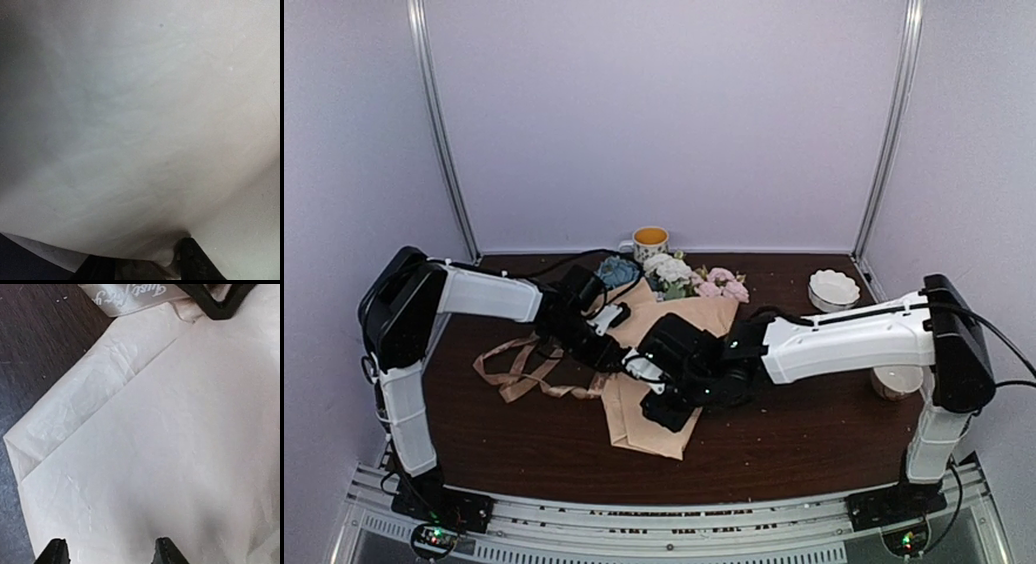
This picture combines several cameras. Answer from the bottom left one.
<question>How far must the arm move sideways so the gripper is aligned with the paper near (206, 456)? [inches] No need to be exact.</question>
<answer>It comes to 2 inches to the right.</answer>
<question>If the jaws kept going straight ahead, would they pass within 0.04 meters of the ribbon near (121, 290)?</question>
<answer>No</answer>
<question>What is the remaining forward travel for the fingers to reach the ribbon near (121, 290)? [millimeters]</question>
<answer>Around 126 millimeters forward.</answer>
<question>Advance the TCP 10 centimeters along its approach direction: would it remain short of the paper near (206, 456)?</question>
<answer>No</answer>
